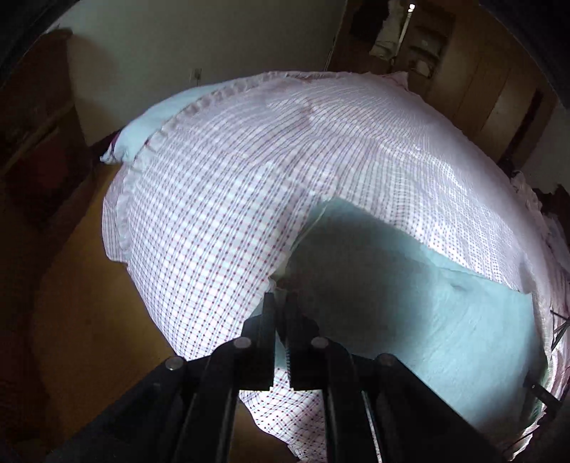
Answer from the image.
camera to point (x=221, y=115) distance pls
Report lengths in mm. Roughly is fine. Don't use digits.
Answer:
one hundred ninety-seven millimetres
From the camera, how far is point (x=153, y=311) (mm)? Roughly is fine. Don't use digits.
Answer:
one hundred eighty-eight millimetres
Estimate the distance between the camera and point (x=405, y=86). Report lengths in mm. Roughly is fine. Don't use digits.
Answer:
nine hundred forty-seven millimetres
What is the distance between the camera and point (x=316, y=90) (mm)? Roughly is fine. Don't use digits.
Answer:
three hundred twenty-two millimetres
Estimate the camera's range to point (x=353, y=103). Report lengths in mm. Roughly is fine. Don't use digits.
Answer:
three hundred twenty-six millimetres
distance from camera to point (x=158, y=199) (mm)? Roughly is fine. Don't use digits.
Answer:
one hundred seventy-nine millimetres
